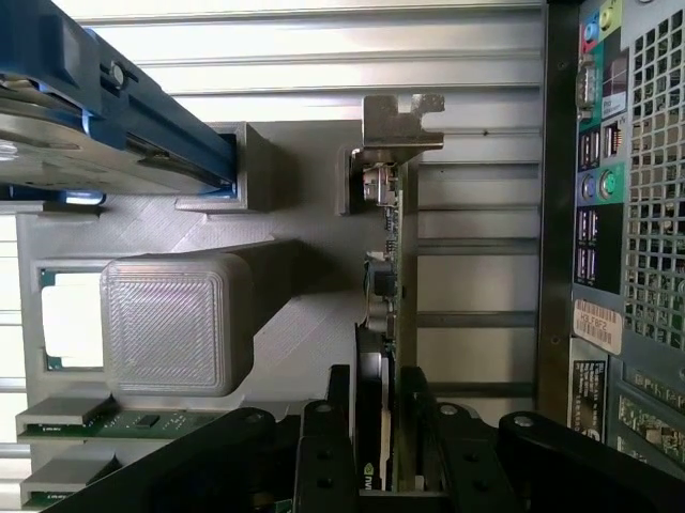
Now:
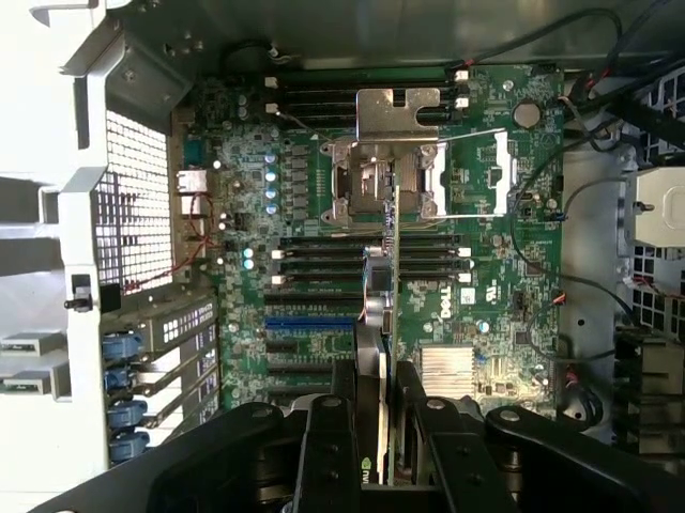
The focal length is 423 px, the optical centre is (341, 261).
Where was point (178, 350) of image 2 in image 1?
out of view
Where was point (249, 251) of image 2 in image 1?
out of view
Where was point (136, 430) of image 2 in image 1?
out of view
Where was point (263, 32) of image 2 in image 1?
out of view
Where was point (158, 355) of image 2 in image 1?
out of view
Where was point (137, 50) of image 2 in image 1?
out of view
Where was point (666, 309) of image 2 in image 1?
out of view
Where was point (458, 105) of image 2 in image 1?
out of view
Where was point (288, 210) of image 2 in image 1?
out of view
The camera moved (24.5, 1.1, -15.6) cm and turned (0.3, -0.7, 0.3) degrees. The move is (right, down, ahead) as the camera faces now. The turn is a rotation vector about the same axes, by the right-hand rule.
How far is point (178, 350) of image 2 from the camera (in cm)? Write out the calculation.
Match in image 1: out of view, so can't triangulate
Depth ≈ 28.6 cm
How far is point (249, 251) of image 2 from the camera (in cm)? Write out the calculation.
Match in image 1: out of view, so can't triangulate
Depth ≈ 34.4 cm
